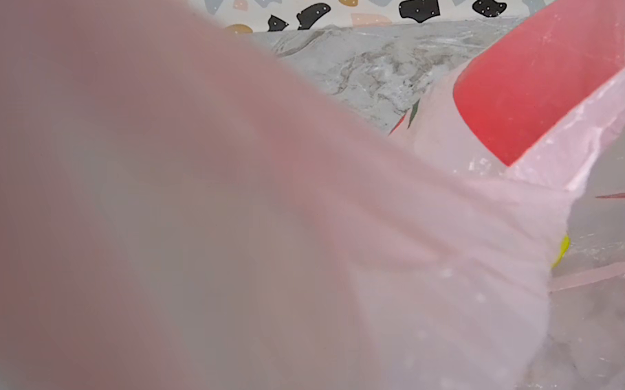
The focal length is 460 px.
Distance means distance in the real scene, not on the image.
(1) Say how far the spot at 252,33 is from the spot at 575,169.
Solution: In the real scene, the spot at 252,33 and the spot at 575,169 are separated by 59 centimeters, point to point.
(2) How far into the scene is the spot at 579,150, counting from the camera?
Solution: The camera sees the spot at 579,150 at a depth of 9 centimeters.
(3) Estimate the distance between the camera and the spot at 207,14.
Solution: The estimated depth of the spot at 207,14 from the camera is 64 centimeters.
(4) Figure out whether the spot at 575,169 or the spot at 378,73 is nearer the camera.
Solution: For the spot at 378,73 versus the spot at 575,169, closer to the camera is the spot at 575,169.
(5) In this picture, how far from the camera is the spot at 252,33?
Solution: Looking through the camera, the spot at 252,33 is about 62 centimeters away.
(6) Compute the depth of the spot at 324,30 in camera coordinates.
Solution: Measured from the camera, the spot at 324,30 is 60 centimeters away.
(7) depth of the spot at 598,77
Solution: The camera is separated from the spot at 598,77 by 9 centimeters.
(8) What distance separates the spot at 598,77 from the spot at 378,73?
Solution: A straight line from the spot at 598,77 to the spot at 378,73 would be 44 centimeters long.
